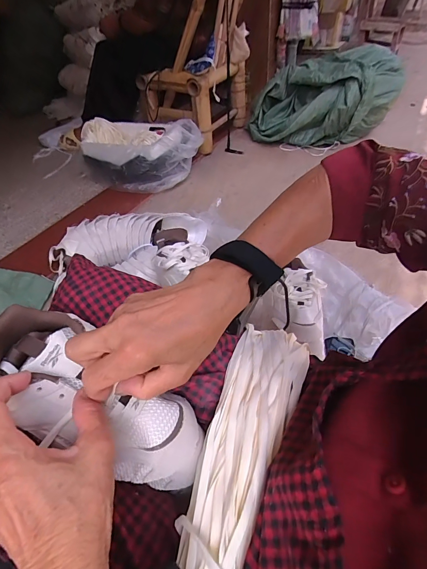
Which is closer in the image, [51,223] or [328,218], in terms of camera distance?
[328,218]

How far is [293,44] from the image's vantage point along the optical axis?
181.6 cm

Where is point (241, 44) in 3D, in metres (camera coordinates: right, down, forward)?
(0.120, -1.025, 1.362)

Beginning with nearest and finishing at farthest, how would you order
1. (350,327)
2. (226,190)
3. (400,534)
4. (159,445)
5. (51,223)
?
1. (400,534)
2. (159,445)
3. (350,327)
4. (51,223)
5. (226,190)

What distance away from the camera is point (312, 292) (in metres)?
0.70

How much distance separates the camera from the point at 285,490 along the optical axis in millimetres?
221

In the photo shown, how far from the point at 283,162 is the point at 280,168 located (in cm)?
5.3

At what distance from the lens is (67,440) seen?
0.902ft

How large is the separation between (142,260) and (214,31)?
974mm

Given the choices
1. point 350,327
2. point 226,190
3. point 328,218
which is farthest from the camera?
point 226,190

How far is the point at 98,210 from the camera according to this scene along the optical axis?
118.8cm

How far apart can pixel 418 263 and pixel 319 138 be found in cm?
143.1

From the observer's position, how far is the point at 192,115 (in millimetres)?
1377

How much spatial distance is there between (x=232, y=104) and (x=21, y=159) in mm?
1448

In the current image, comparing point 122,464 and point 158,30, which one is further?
point 158,30

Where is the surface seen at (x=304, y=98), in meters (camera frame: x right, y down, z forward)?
(0.432, -0.890, 1.528)

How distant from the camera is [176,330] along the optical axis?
9.94 inches

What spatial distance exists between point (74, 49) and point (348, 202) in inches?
83.02

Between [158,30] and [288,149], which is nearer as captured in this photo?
[158,30]

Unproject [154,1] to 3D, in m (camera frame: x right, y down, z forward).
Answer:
(-0.201, -0.964, 1.090)

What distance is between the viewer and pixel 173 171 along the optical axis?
1.23 meters

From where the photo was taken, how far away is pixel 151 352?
0.783 feet

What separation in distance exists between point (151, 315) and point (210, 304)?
0.05 meters
